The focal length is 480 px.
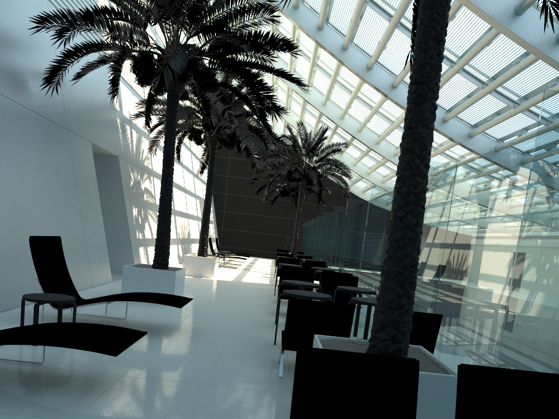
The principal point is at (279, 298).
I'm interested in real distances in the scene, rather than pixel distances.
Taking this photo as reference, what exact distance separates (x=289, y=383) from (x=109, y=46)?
7314mm

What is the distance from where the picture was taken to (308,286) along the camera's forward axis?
7.91 m

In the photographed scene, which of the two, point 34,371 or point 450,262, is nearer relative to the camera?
point 34,371

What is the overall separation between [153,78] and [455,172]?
5.83 metres

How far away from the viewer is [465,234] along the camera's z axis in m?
5.47

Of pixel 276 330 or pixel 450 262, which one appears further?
pixel 276 330

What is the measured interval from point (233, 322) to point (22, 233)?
365 centimetres

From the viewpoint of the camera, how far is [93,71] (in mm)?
11680

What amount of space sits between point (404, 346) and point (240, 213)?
3080 centimetres

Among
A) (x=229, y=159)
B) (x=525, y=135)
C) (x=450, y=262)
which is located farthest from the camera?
(x=229, y=159)

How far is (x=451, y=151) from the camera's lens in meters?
18.1

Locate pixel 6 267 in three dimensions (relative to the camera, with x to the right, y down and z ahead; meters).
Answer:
(-4.03, -0.46, 7.03)

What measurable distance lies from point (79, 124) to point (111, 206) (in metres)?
2.99

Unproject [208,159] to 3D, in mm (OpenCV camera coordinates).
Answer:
(-2475, -4832, 16538)

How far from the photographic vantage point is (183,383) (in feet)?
15.0

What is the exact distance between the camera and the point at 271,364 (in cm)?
563

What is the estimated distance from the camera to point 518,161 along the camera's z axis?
175 inches

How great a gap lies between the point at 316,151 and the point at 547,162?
19830mm

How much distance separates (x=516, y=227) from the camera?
4347 mm

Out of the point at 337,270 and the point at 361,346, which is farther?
the point at 337,270

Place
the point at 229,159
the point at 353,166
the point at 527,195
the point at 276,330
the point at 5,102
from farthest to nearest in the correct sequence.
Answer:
the point at 229,159, the point at 353,166, the point at 5,102, the point at 276,330, the point at 527,195

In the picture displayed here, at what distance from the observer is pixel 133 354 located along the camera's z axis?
17.6ft

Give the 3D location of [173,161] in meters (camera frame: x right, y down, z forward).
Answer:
(-2.08, -2.68, 9.32)
